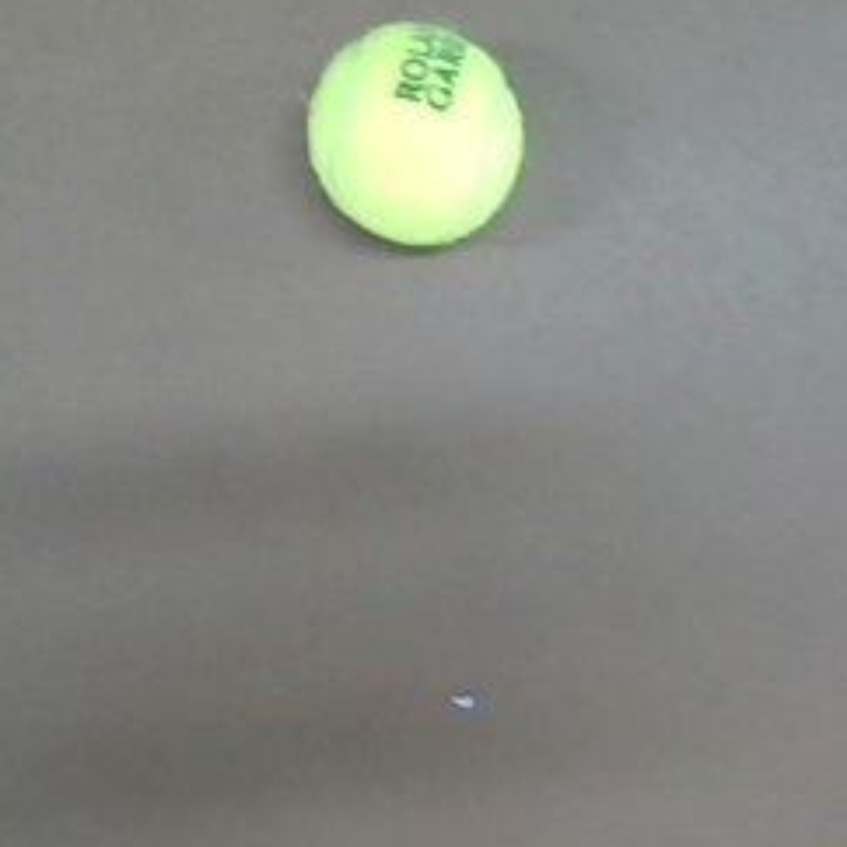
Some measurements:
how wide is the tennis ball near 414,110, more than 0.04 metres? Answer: yes
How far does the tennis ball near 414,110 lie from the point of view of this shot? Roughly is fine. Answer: 41 centimetres
